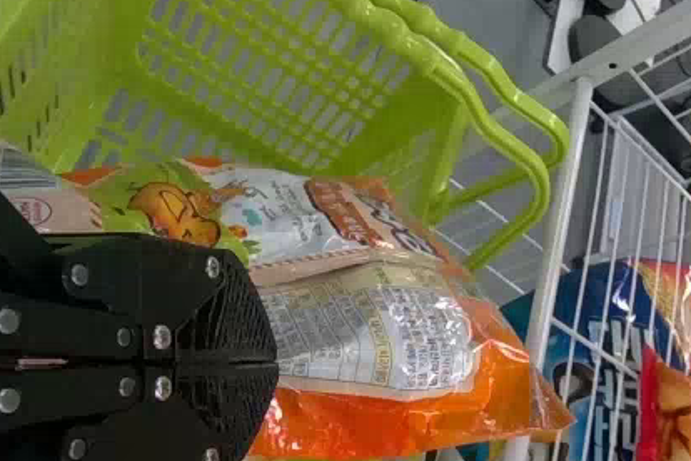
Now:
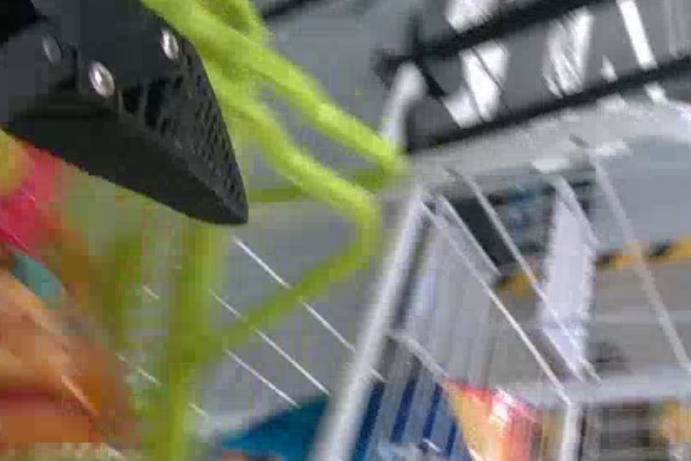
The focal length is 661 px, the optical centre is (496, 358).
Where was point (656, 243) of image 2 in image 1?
out of view
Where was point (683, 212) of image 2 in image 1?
out of view
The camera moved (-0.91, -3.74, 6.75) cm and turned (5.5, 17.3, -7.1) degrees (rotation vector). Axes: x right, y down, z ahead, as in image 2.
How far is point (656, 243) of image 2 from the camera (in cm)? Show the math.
In image 1: out of view, so can't triangulate
Estimated depth ~ 215.0 cm
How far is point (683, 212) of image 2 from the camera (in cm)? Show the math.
In image 1: out of view, so can't triangulate
Estimated depth ~ 212.9 cm
